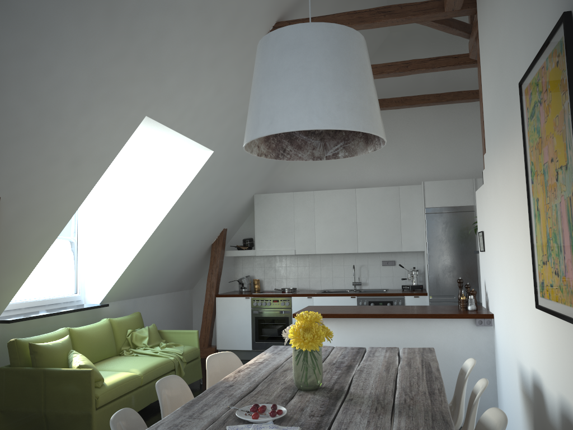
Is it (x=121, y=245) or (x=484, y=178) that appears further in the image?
(x=121, y=245)

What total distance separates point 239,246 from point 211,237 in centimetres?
64

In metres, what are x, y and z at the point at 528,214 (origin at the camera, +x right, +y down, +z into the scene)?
(1.25, 0.00, 2.57)

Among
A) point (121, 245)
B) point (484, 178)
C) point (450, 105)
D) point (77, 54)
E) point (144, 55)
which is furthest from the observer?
point (450, 105)

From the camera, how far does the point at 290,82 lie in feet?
7.11

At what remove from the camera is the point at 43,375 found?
386 centimetres

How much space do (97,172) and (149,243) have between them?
1764 millimetres

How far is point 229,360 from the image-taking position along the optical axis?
3.30 metres

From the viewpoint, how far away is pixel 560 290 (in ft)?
6.91

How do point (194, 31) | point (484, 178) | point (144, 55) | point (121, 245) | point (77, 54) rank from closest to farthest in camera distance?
point (77, 54)
point (144, 55)
point (194, 31)
point (484, 178)
point (121, 245)

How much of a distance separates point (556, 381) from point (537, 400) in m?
0.46

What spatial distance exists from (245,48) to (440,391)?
11.2ft

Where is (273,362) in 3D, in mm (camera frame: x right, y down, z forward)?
(-80, 897, 3019)

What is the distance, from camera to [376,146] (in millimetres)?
2535

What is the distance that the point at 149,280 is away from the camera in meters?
6.29

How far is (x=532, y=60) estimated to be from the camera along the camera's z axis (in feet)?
8.12

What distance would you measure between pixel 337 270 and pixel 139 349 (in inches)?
127

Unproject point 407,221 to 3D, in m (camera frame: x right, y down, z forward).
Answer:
(1.66, 0.09, 6.80)

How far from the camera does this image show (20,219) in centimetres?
361

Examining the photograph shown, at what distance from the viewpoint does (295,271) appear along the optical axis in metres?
7.59

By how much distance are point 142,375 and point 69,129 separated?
2.28 metres

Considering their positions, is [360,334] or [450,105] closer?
[360,334]

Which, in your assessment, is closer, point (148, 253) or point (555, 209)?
point (555, 209)
